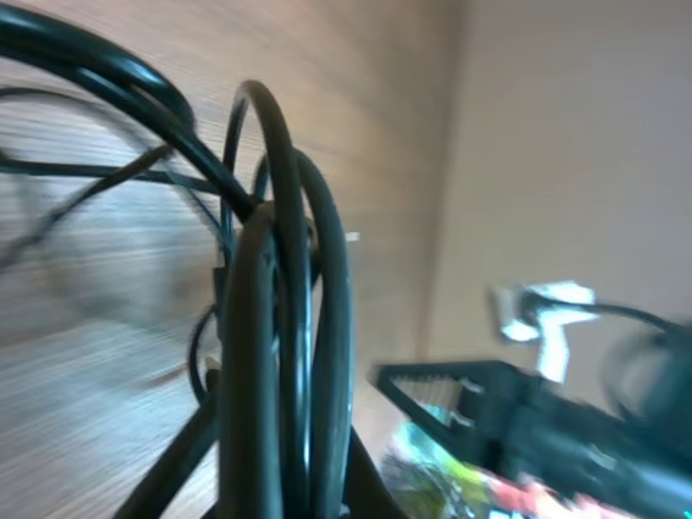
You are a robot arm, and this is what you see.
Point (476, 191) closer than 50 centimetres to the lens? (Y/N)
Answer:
N.
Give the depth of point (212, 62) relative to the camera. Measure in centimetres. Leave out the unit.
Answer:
24.0
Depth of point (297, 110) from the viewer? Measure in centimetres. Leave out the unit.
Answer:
32.9
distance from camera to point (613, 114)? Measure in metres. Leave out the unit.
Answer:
0.781
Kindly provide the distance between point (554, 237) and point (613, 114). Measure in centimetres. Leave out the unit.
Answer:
21.5
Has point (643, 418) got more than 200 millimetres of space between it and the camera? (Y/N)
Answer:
Y.
